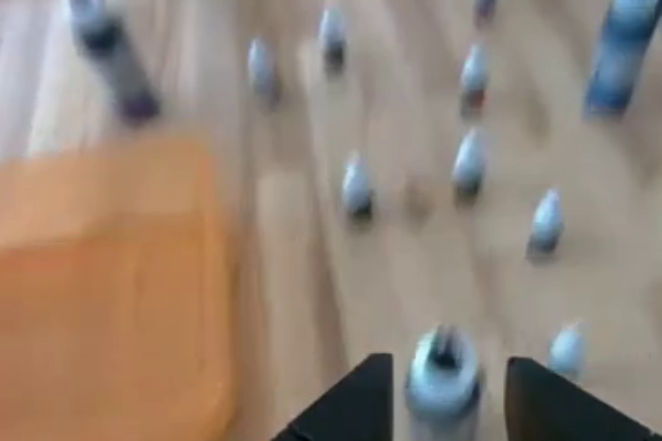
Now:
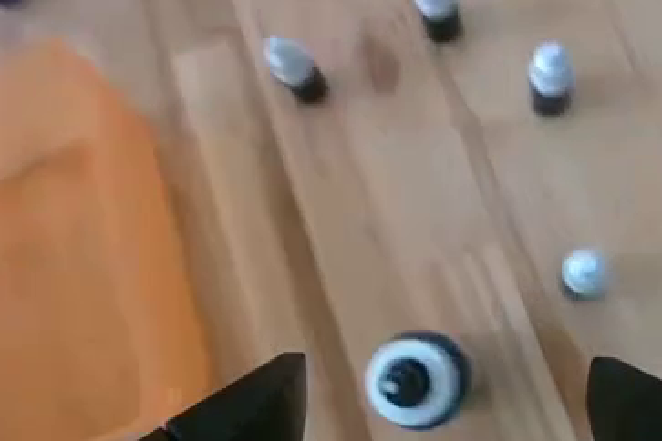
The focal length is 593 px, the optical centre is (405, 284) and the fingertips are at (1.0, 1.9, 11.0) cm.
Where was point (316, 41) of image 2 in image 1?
[372, 183]
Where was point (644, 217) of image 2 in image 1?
[606, 338]
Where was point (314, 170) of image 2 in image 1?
[353, 271]
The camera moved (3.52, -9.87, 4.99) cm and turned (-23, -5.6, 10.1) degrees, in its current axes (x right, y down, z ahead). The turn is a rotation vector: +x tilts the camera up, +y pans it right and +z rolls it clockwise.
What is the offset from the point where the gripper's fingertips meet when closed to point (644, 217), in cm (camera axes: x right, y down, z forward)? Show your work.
Match in image 1: (606, 338)
Lens distortion: small
With the camera's turn undone = (606, 338) rotated by (23, 5.6, -10.1) degrees = (673, 45)
Disparity in y = 45 - 217 = -172 px
Pixels from centre = 45 - 284 = -239 px
Depth = (focal length · move down - pixels from centre · move ahead) / disparity = (593 · (-9.87) - (-239) · 4.99) / (-172) = (-5852.91 - (-1192.61)) / (-172) = -4660.3 / (-172) = 27.1 cm
Right of the camera = (x - centre x) · depth / focal length = (644 - 405) · 27.1 / 593 = 10.9 cm
Down from the camera = (y - centre y) · depth / focal length = (217 - 284) · 27.1 / 593 = -3.1 cm
From the fingertips = (right, down, depth) - fingertips = (10.9, -3.1, 27.1) - (1.0, 1.9, 11.0) = (9.9, -5.0, 16.1) cm
Is that point where the fingertips would close? no
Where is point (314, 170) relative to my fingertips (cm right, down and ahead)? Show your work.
Match in image 1: (353, 271)
Lens distortion: small
With the camera's turn undone = (353, 271) rotated by (23, 5.6, -10.1) degrees = (385, 24)
Disparity in y = 24 - 170 = -146 px
Pixels from centre = 24 - 284 = -260 px
Depth = (focal length · move down - pixels from centre · move ahead) / disparity = (593 · (-9.87) - (-260) · 4.99) / (-146) = (-5852.91 - (-1297.4)) / (-146) = -4555.51 / (-146) = 31.2 cm
Right of the camera = (x - centre x) · depth / focal length = (314 - 405) · 31.2 / 593 = -4.8 cm
Down from the camera = (y - centre y) · depth / focal length = (170 - 284) · 31.2 / 593 = -6.0 cm
From the fingertips = (right, down, depth) - fingertips = (-4.8, -6.0, 31.2) - (1.0, 1.9, 11.0) = (-5.8, -7.9, 20.2) cm
Is that point where the fingertips would close? no
